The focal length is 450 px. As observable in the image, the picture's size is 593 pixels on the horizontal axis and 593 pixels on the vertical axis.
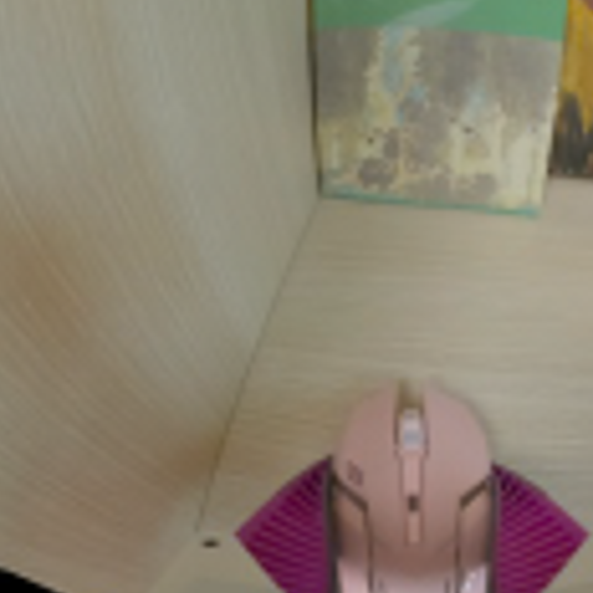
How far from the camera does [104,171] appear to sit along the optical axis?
5.26 inches

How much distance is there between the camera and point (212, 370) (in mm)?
214

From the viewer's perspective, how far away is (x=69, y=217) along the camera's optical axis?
0.121 meters

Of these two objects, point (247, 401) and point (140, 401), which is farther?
point (247, 401)

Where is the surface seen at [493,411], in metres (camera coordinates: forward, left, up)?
(0.199, -0.094, -0.057)

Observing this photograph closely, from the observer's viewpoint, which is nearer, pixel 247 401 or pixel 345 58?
pixel 247 401

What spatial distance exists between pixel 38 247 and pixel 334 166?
9.62 inches

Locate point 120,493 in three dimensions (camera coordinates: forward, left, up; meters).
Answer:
(0.146, 0.070, -0.071)

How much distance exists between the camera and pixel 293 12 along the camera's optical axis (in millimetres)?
243

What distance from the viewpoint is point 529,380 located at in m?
0.205

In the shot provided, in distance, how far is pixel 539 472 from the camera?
172mm

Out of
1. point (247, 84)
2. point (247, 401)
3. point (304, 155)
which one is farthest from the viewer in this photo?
point (304, 155)

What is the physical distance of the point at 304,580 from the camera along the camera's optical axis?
88mm

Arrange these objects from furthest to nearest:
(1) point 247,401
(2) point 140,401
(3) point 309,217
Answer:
(3) point 309,217, (1) point 247,401, (2) point 140,401

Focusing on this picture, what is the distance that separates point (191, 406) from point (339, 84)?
22.3 cm

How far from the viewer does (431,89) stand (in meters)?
0.259

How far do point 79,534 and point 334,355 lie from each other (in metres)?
0.165

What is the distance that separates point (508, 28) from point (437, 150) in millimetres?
99

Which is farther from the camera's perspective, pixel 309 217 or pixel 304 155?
pixel 309 217

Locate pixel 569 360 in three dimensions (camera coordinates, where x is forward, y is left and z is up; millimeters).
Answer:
(205, -143, -35)

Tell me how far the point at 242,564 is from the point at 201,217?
0.472ft

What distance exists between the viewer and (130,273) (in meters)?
0.154

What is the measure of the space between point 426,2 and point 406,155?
10.9cm
